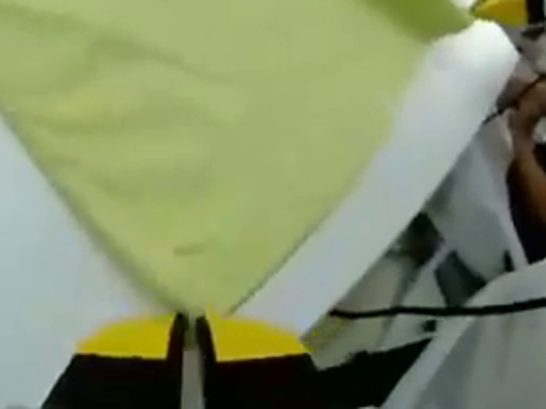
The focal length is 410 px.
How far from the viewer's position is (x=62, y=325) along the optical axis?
4.07 inches

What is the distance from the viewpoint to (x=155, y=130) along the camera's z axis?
141 mm

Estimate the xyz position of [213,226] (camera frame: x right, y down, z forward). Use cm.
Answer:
(-2.1, 0.8, 14.1)

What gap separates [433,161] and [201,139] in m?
0.15

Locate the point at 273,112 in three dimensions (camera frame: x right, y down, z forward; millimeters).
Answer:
(0, -40, 177)

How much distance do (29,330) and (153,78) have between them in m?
0.10

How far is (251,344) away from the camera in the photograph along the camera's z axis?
0.10 m

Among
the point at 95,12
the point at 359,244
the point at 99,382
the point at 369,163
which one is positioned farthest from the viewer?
the point at 369,163

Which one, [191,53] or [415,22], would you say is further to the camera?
[415,22]

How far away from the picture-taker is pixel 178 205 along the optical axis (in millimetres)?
137

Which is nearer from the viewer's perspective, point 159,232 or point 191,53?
point 159,232

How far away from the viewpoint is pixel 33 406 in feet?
0.30

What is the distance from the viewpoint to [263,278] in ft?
0.48

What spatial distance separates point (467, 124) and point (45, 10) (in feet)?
0.94

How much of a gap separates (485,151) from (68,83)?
0.86m

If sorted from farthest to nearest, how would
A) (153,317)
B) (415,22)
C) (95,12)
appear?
(415,22)
(95,12)
(153,317)

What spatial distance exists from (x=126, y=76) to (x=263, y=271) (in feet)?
0.29

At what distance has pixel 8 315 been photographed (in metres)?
0.10

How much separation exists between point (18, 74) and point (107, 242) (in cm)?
6.8

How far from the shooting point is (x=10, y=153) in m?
0.11

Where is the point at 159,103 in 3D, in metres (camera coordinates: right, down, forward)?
(-0.042, -0.038, 0.145)

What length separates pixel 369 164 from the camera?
0.20 metres

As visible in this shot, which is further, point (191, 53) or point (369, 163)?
point (369, 163)
